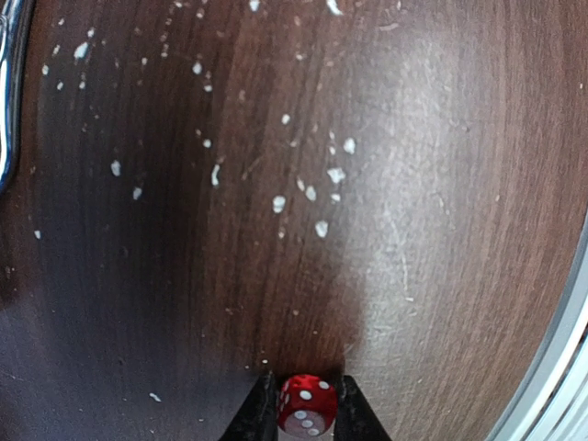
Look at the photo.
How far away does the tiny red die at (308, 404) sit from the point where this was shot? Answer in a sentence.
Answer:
The photo places the tiny red die at (308, 404) at a depth of 8 centimeters.
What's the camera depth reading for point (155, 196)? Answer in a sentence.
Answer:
Seen from the camera, point (155, 196) lies at a depth of 8 centimeters.
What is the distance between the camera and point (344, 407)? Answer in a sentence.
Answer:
The camera sees point (344, 407) at a depth of 8 centimeters.
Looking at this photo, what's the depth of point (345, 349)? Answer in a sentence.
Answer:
The distance between the camera and point (345, 349) comes out to 9 centimeters.
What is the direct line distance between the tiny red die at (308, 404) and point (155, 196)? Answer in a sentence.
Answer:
The distance from the tiny red die at (308, 404) to point (155, 196) is 8 centimeters.
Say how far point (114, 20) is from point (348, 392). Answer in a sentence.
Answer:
The estimated distance from point (348, 392) to point (114, 20) is 13 centimeters.
